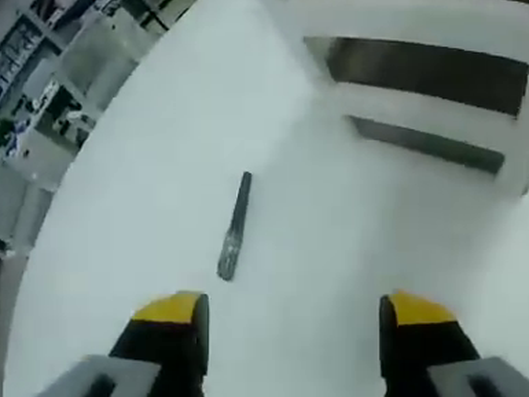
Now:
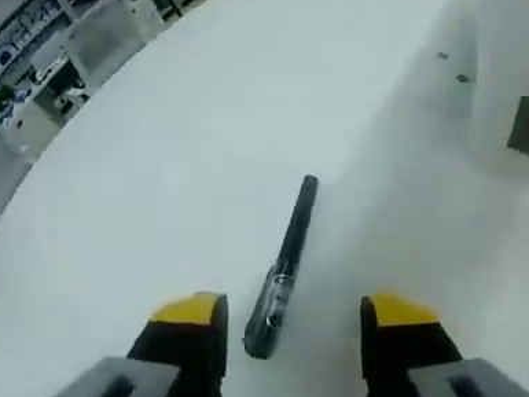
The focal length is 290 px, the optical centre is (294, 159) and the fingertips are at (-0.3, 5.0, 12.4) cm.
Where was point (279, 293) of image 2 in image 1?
[229, 253]
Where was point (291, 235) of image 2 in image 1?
[236, 216]
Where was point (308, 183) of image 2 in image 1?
[245, 177]
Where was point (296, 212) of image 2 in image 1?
[238, 200]
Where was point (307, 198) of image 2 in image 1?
[245, 189]
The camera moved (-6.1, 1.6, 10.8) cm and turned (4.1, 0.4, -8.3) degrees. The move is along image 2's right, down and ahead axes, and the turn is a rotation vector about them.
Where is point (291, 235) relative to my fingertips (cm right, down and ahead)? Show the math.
In image 1: (236, 216)
Lens distortion: small
Corrected for the turn = (236, 216) rotated by (-4.1, -0.4, 8.3) degrees = (224, 229)
Shift in x = 224 - 291 = -67 px
Pixels from centre = 224 - 294 = -70 px
Depth = (focal length × move right - pixels from centre × move ahead) / shift = (290 × (-6.1) - (-70) × 10.8) / (-67) = (-1769 - (-756)) / (-67) = -1013 / (-67) = 15.1 cm
Right of the camera = (x - centre x) × depth / focal length = (291 - 294) × 15.1 / 290 = -0.2 cm
Down from the camera = (y - centre y) × depth / focal length = (235 - 159) × 15.1 / 290 = 4.0 cm
Offset = (right, down, depth) - fingertips = (-0.2, 4.0, 15.1) - (-0.3, 5.0, 12.4) = (0.1, -1.0, 2.7) cm
Is that point where the fingertips would close? no
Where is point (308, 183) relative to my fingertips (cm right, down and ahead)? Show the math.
In image 1: (245, 177)
Lens distortion: small
Corrected for the turn = (245, 177) rotated by (-4.1, -0.4, 8.3) degrees = (239, 190)
Shift in x = 239 - 308 = -69 px
Pixels from centre = 239 - 294 = -55 px
Depth = (focal length × move right - pixels from centre × move ahead) / shift = (290 × (-6.1) - (-55) × 10.8) / (-69) = (-1769 - (-594)) / (-69) = -1175 / (-69) = 17.0 cm
Right of the camera = (x - centre x) × depth / focal length = (308 - 294) × 17.0 / 290 = 0.8 cm
Down from the camera = (y - centre y) × depth / focal length = (183 - 159) × 17.0 / 290 = 1.4 cm
Offset = (right, down, depth) - fingertips = (0.8, 1.4, 17.0) - (-0.3, 5.0, 12.4) = (1.1, -3.6, 4.6) cm
Is that point where the fingertips would close? no
